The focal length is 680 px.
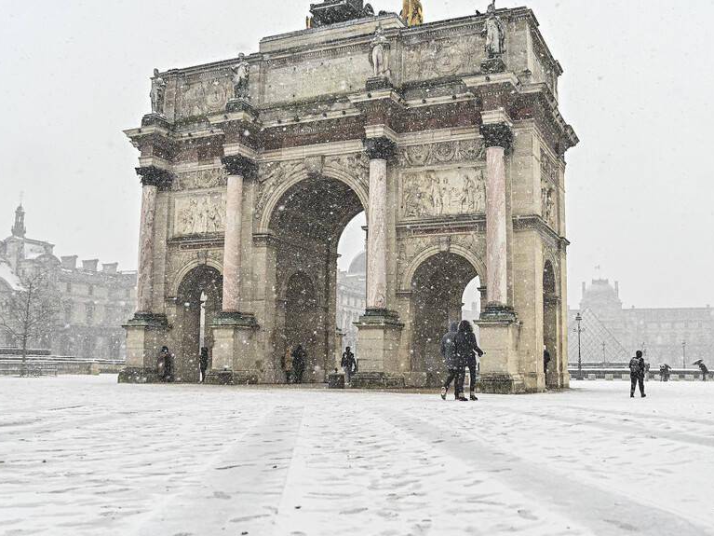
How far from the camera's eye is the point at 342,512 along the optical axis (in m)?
3.72

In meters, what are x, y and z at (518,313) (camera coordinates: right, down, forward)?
(5.02, 1.41, 20.87)

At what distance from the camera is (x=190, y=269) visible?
25927mm

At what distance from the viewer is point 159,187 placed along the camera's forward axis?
26.5m

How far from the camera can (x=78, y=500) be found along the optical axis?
3.97 meters

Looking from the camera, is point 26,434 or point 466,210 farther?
point 466,210

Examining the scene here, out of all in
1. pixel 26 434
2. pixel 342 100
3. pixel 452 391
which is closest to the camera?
pixel 26 434

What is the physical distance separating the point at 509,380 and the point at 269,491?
15.8 meters

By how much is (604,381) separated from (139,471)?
3589 centimetres

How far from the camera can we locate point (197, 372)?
26.7m

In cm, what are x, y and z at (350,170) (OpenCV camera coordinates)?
(-21, -338, 2366)

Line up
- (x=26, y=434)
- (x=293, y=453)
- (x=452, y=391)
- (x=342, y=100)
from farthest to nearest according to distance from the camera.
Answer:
(x=342, y=100)
(x=452, y=391)
(x=26, y=434)
(x=293, y=453)

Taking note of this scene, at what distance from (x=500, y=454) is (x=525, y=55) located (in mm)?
18359

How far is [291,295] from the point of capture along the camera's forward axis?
26.5 meters

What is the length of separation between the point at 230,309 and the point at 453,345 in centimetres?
1112

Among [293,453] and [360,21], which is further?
[360,21]

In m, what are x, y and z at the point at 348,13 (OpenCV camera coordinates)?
(-0.31, -10.04, 27.15)

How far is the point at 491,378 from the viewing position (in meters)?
19.3

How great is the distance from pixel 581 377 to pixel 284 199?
24.0m

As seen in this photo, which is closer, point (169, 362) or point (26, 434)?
point (26, 434)

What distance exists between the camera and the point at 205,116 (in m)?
25.9

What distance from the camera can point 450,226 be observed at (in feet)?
71.6

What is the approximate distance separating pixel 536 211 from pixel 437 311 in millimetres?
6024
